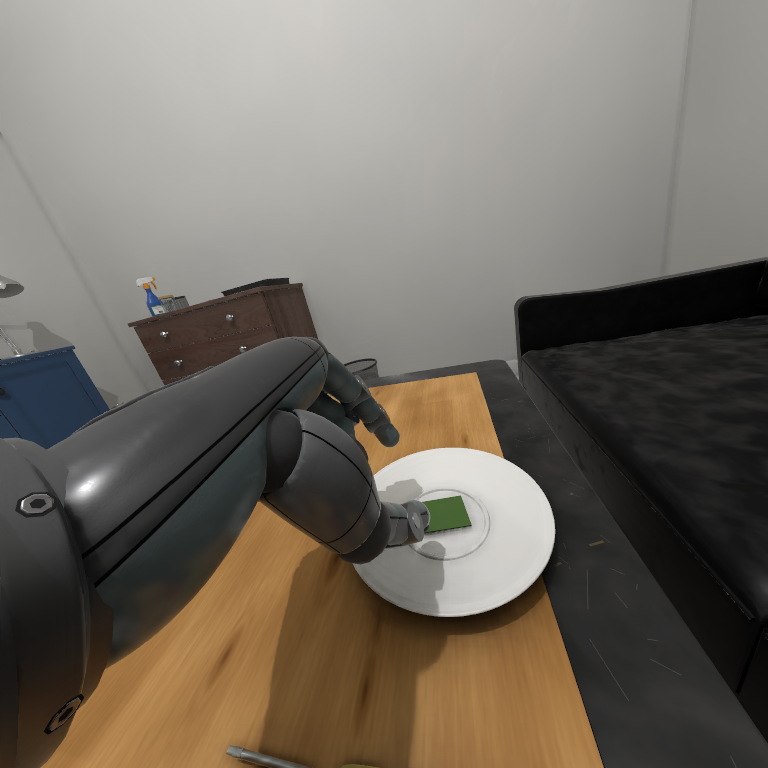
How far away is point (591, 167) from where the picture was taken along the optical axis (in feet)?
4.18

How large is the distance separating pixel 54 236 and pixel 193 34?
1624 mm

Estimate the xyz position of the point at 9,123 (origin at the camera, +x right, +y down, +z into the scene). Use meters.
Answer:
(-2.333, -1.623, 1.719)

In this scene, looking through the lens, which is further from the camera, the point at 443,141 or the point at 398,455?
the point at 443,141

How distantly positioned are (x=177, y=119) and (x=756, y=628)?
2581 millimetres

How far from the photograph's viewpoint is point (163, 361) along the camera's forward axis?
1.63m

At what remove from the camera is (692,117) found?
3.637 ft

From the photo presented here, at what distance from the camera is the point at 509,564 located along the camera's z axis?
165 mm

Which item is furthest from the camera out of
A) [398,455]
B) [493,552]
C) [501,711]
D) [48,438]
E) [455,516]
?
[48,438]

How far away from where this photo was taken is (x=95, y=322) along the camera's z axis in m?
2.08

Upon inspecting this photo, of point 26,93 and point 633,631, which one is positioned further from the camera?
point 26,93

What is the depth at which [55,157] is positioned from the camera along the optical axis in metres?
1.74

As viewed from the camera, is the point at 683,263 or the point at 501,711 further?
the point at 683,263

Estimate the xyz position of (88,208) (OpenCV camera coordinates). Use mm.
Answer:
(-1960, -1164, 1829)

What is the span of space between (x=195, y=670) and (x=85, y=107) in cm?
279.5

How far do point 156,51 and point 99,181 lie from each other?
0.83m

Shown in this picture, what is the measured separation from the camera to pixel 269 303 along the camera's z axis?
140.7 centimetres

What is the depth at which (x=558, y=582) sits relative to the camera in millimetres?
163

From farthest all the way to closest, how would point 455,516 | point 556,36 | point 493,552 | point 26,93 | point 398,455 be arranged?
point 26,93
point 556,36
point 398,455
point 455,516
point 493,552

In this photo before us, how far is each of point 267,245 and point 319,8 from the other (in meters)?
1.05

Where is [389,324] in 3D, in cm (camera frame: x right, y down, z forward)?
(3.4, -37.3, 173.0)

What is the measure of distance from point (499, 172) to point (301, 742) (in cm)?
180.9

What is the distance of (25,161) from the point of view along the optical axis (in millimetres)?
1792
